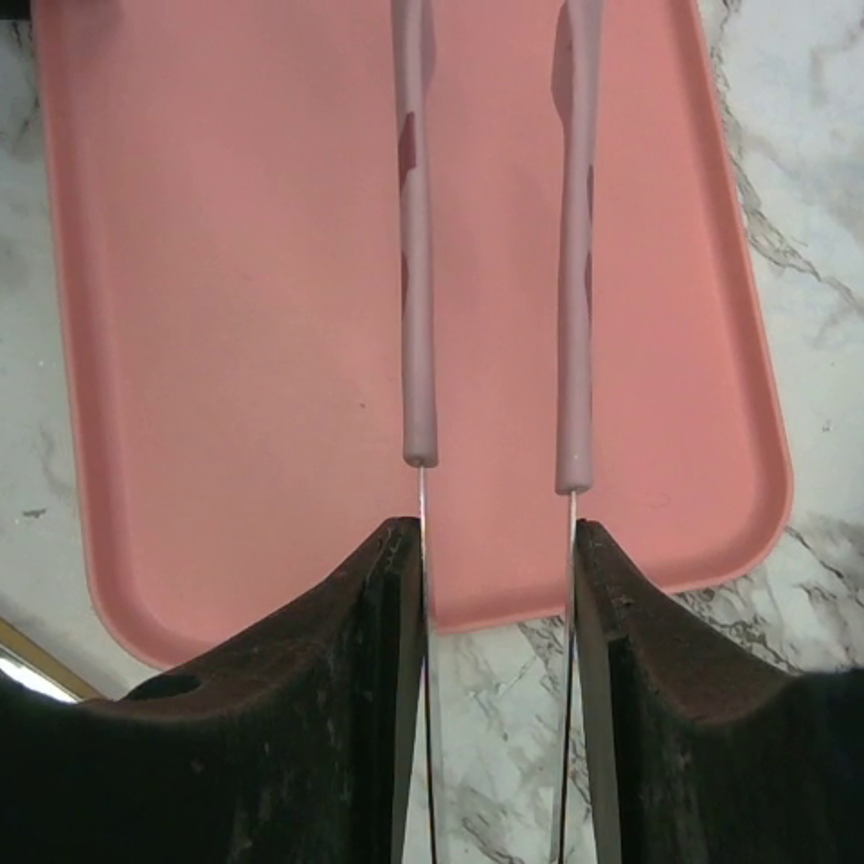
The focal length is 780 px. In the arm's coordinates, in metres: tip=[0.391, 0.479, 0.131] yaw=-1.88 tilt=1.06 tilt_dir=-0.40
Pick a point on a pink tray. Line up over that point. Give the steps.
Pink tray: at (222, 103)
Going straight down, the gripper lands at: (460, 555)
Error right in the image ≈ -0.081 m
Error up in the image ≈ 0.148 m
Image right, in the arm's axes = (cos(yaw), sin(yaw)) = (cos(-1.88), sin(-1.88)) = (-0.304, -0.953)
Image up, in the arm's axes = (-sin(yaw), cos(yaw)) = (0.953, -0.304)
Move = error right · image right + error up · image up = -0.081 · (-0.304, -0.953) + 0.148 · (0.953, -0.304) = (0.166, 0.032) m
Goal = tip + move = (0.391, 0.479) + (0.166, 0.032) = (0.557, 0.511) m
Length of the move = √(0.166² + 0.032²) = 0.169 m
Already lined up (within 0.02 m)? 0.169 ≥ 0.02, so no
